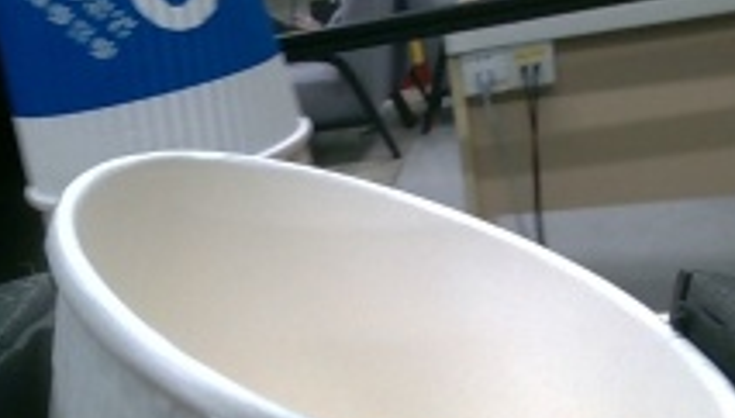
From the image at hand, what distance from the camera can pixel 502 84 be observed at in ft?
4.962

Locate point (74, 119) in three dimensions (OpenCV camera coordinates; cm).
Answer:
(-6.8, -2.1, 17.2)

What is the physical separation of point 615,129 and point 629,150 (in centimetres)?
5.1

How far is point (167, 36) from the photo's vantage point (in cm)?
16.9

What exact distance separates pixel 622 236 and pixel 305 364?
87.33 inches

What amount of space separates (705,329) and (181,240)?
0.063 m

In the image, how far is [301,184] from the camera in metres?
0.104

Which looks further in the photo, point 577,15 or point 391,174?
point 391,174

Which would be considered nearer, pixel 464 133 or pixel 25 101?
pixel 25 101

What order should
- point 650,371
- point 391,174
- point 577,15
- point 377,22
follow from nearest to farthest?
point 650,371
point 377,22
point 577,15
point 391,174

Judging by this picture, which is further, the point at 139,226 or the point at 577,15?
the point at 577,15

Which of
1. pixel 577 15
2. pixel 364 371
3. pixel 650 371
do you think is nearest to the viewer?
pixel 650 371

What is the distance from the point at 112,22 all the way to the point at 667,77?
4.765 feet

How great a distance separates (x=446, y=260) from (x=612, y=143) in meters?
1.499

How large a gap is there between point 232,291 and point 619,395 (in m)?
0.050

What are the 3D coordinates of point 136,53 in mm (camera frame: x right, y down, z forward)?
(-52, -35, 168)

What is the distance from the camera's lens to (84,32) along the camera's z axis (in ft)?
0.545

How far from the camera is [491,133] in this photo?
5.096ft

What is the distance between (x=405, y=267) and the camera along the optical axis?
10.7cm

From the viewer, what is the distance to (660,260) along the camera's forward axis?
2.025m

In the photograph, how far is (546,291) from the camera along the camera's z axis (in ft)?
0.334

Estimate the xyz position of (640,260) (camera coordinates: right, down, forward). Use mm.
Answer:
(716, 141, 2043)

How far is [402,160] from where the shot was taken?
3.327 meters
